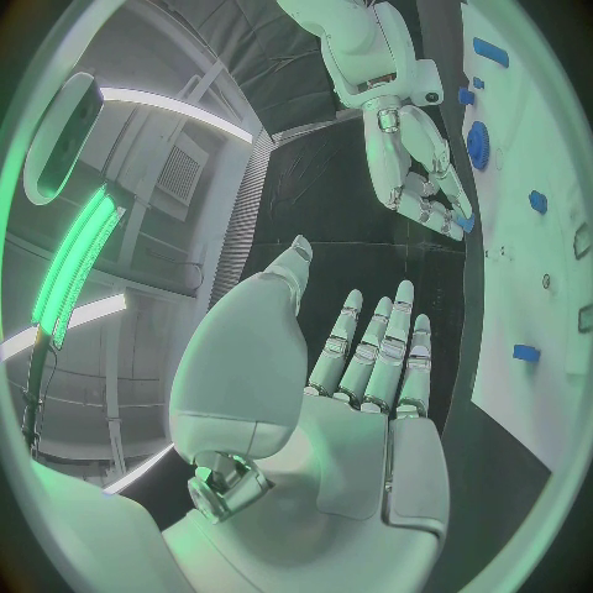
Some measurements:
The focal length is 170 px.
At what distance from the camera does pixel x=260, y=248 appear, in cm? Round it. 114 cm.
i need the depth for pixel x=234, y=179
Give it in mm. 1581 mm.
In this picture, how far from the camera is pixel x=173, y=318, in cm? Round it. 159 cm.
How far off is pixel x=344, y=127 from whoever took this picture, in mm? 899 mm.
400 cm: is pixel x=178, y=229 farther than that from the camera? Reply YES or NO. NO.
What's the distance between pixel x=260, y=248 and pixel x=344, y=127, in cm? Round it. 91 cm.
